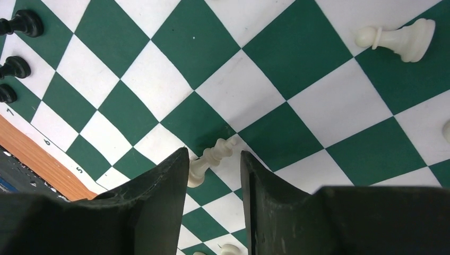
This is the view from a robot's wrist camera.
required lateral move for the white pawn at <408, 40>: Right
